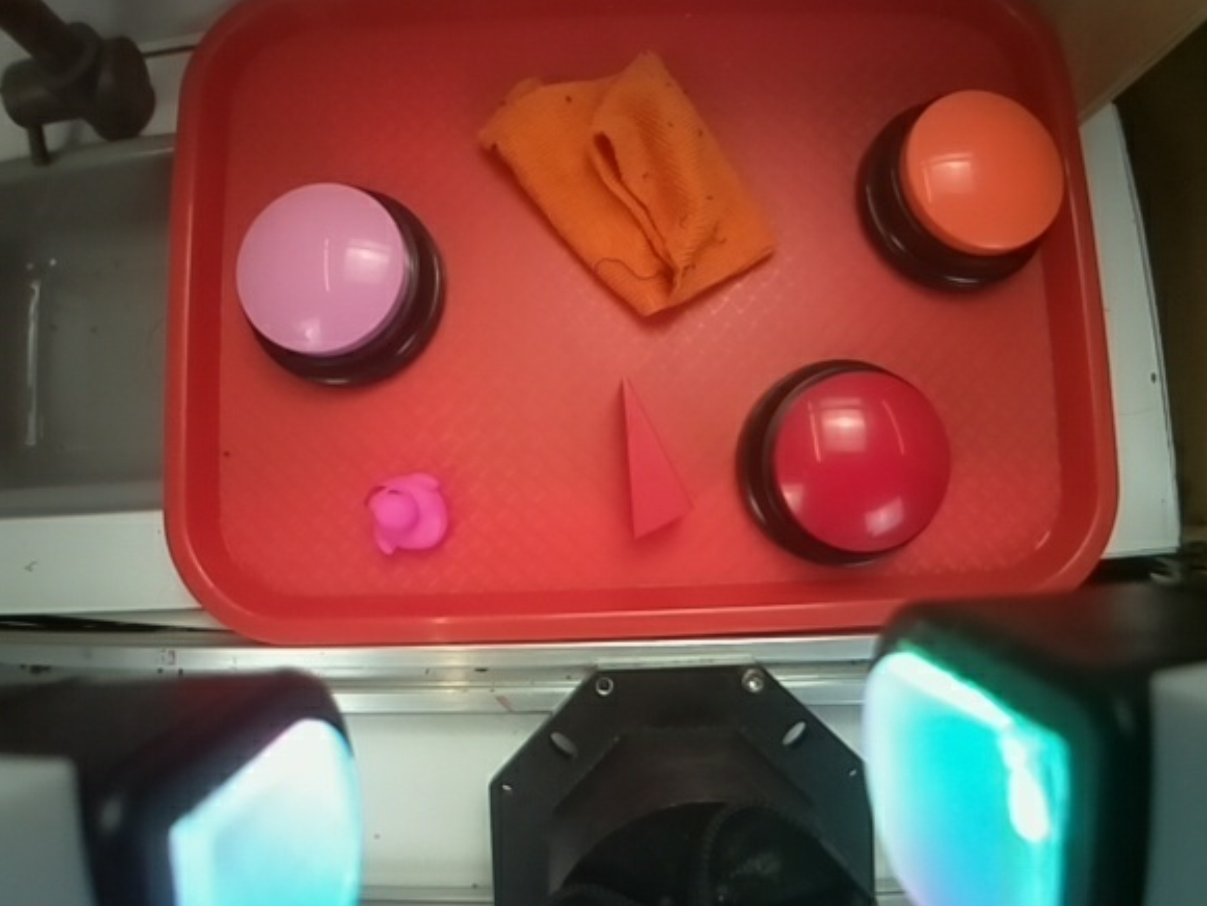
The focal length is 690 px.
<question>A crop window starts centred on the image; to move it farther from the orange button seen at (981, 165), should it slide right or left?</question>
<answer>left</answer>
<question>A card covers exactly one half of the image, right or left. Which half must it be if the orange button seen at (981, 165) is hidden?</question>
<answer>right</answer>
